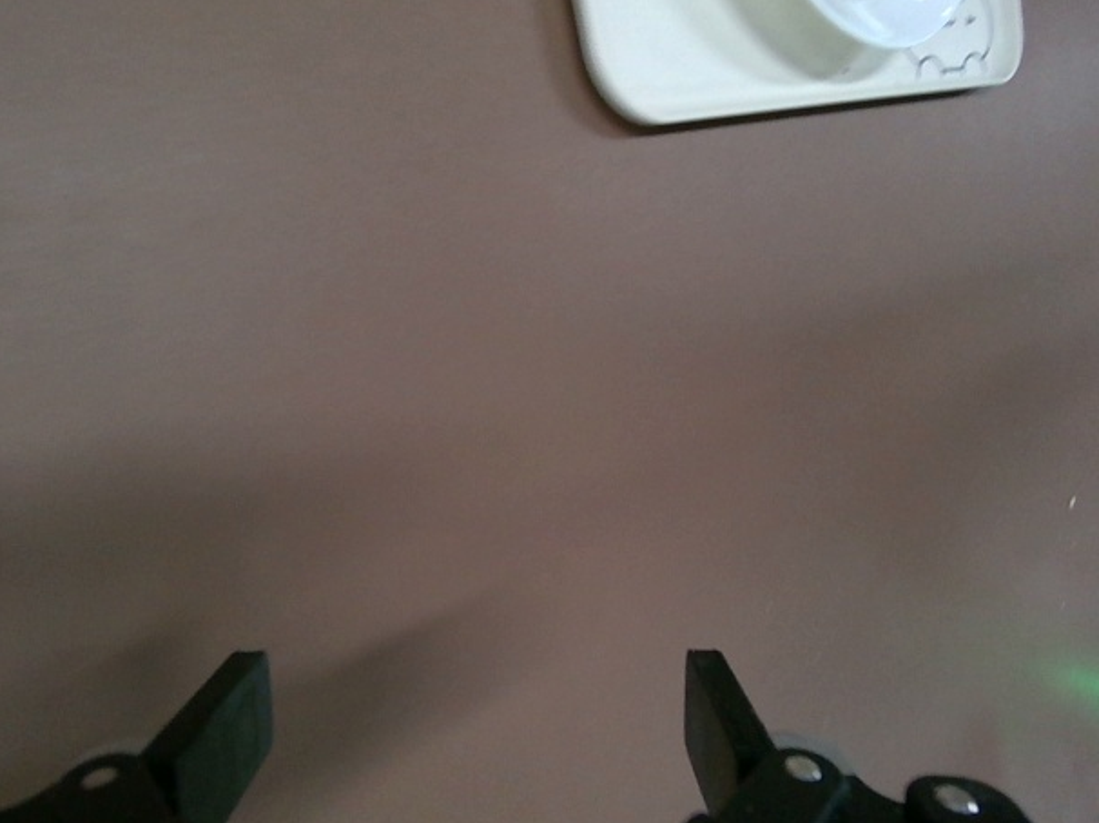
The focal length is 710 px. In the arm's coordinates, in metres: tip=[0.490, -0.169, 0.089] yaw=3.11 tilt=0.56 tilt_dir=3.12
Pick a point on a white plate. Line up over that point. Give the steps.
White plate: pixel (891, 2)
Spot straight below the gripper: (357, 568)
Offset right in the picture ≈ 0.312 m
Offset up in the picture ≈ 0.258 m
Picture right, in the arm's axes = (cos(yaw), sin(yaw)) = (cos(3.11), sin(3.11)) = (-1.000, 0.032)
Picture up, in the arm's axes = (-sin(yaw), cos(yaw)) = (-0.032, -1.000)
Move = offset right × picture right + offset up × picture up = 0.312 × (-1.000, 0.032) + 0.258 × (-0.032, -1.000) = (-0.320, -0.248) m
New position = tip + move = (0.490, -0.169) + (-0.320, -0.248) = (0.170, -0.417) m
Distance to move = √((-0.320)² + (-0.248)²) = 0.405 m
Lined up before the move (within 0.02 m)? 0.405 ≥ 0.02, so no
